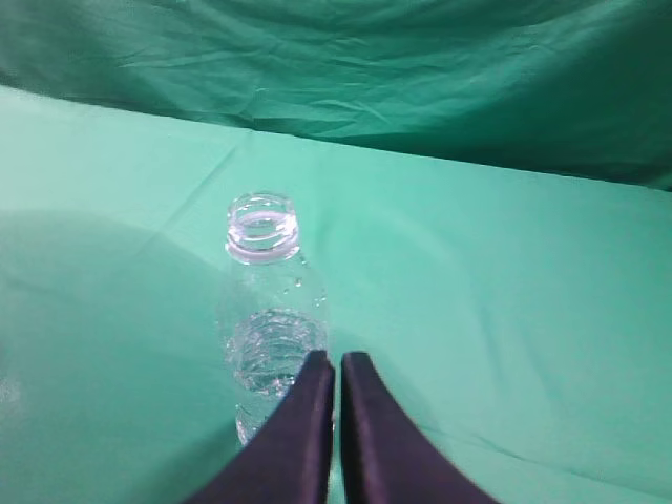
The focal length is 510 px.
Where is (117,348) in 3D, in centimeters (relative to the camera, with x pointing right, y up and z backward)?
(-16.7, -8.7, -39.2)

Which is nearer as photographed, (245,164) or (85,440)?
(85,440)

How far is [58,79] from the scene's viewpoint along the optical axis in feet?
2.434

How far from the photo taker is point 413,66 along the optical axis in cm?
58.4

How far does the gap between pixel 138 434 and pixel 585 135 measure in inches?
20.78

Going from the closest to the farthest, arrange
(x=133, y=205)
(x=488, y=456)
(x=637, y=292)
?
(x=488, y=456) → (x=637, y=292) → (x=133, y=205)

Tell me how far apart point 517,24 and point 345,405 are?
521mm

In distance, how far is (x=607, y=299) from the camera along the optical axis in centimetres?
42.0

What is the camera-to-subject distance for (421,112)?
61.6 cm

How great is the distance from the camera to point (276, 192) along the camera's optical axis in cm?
55.7

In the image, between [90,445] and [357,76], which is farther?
[357,76]

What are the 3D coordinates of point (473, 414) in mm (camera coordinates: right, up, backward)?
(89, -120, -343)

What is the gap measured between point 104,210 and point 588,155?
531 mm

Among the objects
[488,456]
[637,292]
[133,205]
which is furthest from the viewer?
[133,205]

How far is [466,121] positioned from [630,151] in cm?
18.0

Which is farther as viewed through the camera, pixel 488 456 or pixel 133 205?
pixel 133 205

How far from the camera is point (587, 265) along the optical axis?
453 millimetres

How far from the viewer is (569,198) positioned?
0.532m

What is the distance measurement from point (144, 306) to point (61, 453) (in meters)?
0.128

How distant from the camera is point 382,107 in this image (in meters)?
0.628

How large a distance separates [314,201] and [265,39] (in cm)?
21.6

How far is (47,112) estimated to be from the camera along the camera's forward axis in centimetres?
71.5

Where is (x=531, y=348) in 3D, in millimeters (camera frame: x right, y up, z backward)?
(144, -85, -385)
